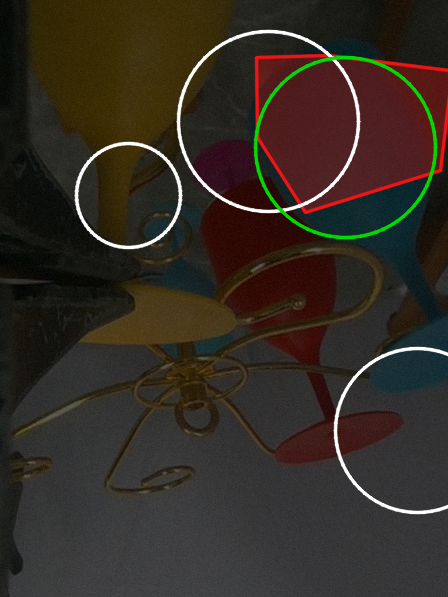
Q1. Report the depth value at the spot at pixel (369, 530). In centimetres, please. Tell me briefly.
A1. 80.8 cm from the camera.

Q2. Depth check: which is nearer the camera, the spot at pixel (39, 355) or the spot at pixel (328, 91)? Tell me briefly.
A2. The spot at pixel (39, 355) is nearer.

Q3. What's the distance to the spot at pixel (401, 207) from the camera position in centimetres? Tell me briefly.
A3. 28.3 cm, roughly.

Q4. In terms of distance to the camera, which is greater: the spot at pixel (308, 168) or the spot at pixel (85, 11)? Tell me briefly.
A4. the spot at pixel (308, 168)

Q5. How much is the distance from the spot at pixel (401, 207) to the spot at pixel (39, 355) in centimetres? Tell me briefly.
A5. Estimated: 23.5 cm.

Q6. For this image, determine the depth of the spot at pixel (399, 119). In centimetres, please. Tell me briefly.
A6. 29.4 cm, roughly.

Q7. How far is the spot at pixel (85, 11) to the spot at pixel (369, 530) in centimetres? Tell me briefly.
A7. 79.6 cm

